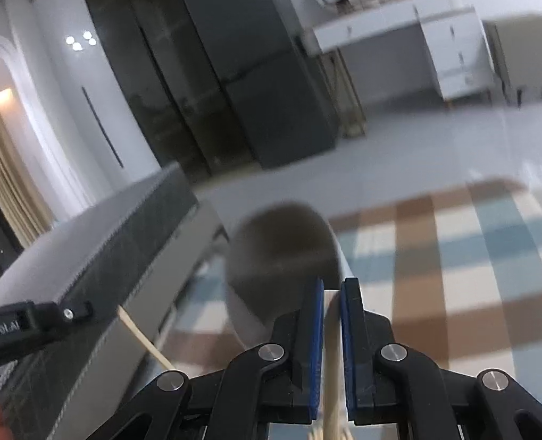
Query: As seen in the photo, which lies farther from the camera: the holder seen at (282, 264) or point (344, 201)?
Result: Point (344, 201).
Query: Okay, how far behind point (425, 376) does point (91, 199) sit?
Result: Around 2.469 metres.
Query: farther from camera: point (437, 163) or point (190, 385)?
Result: Point (437, 163).
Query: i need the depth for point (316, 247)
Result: Around 0.273 metres.
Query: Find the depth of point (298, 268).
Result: Around 0.266 metres.
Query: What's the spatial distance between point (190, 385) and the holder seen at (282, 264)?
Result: Around 0.202 metres.
